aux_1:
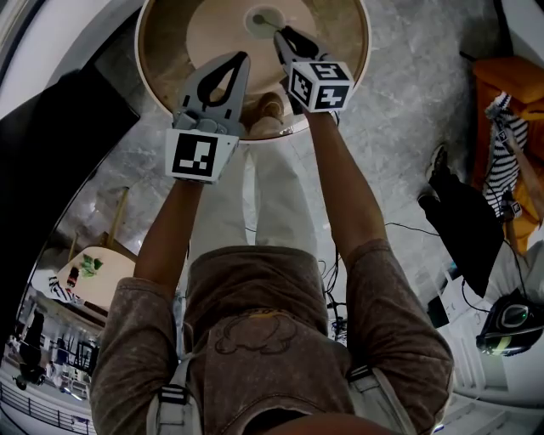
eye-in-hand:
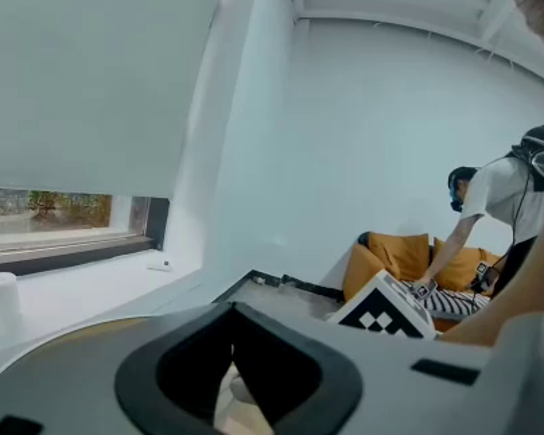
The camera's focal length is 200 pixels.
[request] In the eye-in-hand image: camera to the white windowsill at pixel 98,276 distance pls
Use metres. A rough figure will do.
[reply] Estimated at 0.5 m.
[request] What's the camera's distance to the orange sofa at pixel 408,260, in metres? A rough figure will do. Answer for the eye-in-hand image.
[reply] Close to 1.5 m.
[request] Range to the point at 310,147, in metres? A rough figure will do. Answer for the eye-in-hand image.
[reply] About 1.8 m.
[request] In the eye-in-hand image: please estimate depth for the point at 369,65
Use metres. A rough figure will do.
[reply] Roughly 1.6 m from the viewpoint.
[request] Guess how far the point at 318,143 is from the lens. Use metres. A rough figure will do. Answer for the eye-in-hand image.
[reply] The depth is 1.8 m.
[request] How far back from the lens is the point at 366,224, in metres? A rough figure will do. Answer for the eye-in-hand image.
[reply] The point at 366,224 sits about 1.7 m away.
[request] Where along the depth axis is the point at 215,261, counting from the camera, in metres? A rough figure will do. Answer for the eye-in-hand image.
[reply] Maybe 1.0 m.
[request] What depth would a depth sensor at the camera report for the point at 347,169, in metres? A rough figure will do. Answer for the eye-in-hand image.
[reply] Its depth is about 1.7 m.
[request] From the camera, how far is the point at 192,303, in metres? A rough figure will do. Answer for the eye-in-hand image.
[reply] That's 0.9 m.
